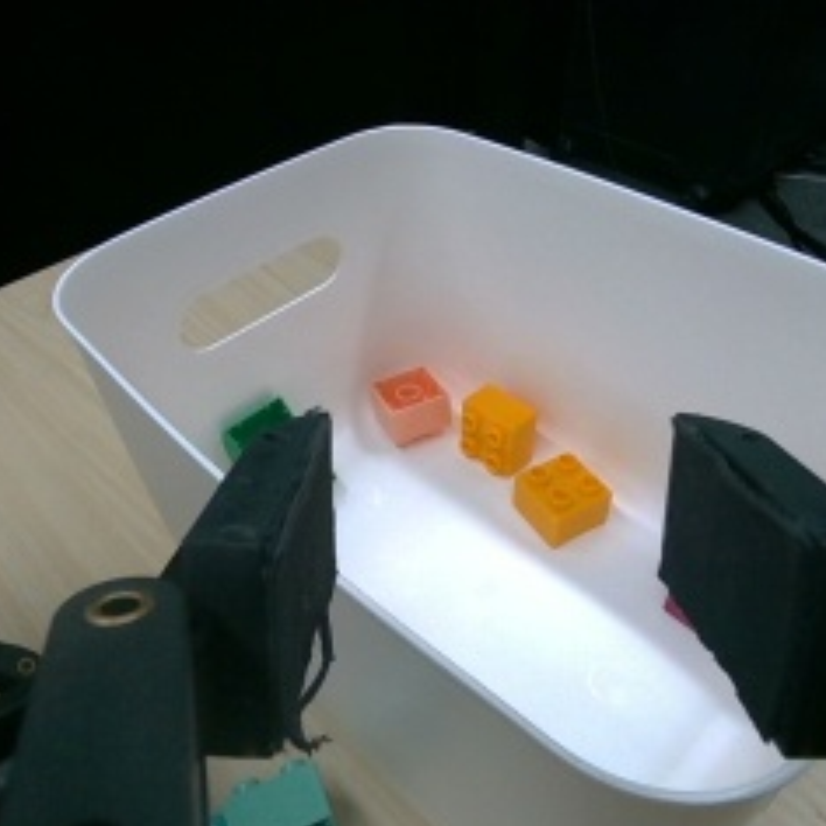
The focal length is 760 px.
Want the white bin at x=708, y=306 farther from the image centre? Push it from which side, left or right? -> Left
Should a rope on the white bin at x=708, y=306 be pulled rightwards to centre it in the frame? -> No
